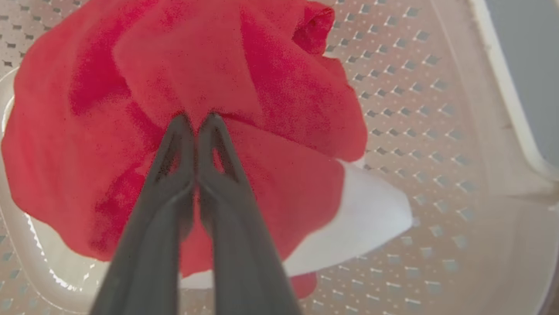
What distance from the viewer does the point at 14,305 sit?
210 millimetres

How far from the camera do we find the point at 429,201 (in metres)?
0.241

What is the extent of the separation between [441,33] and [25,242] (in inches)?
10.55

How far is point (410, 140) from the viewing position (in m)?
0.245

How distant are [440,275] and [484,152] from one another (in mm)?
67

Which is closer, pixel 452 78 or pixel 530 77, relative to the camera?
pixel 452 78

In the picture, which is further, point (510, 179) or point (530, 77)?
point (530, 77)

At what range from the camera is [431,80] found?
8.55 inches

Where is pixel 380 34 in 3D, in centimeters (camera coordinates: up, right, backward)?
(7.3, 5.9, -23.2)

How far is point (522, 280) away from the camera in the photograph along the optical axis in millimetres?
190

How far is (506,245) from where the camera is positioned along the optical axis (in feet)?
0.655

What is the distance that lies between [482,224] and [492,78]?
72mm

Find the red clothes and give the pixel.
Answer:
[191,65]

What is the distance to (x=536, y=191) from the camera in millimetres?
185

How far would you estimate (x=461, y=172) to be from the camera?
22.0cm

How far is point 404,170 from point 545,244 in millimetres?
84

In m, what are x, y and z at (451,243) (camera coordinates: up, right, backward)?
(-0.043, 0.087, -0.226)

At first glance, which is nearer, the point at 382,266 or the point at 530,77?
the point at 382,266
